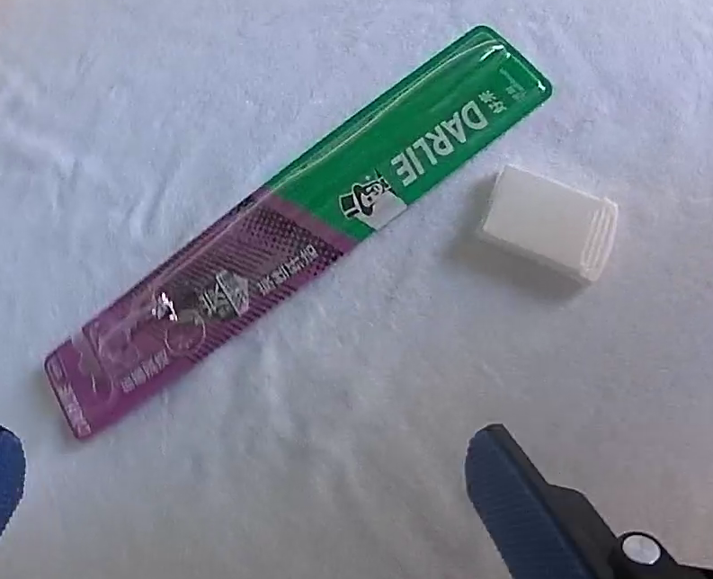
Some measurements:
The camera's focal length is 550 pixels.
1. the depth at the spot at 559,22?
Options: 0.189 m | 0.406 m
0.189 m
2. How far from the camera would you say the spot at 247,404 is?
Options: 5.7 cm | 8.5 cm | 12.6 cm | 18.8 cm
18.8 cm
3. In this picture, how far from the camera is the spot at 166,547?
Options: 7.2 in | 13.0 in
7.2 in
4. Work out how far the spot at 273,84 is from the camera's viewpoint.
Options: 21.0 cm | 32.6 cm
21.0 cm
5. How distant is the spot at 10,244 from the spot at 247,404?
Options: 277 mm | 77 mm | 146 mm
146 mm
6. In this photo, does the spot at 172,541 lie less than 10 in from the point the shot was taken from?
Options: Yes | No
Yes
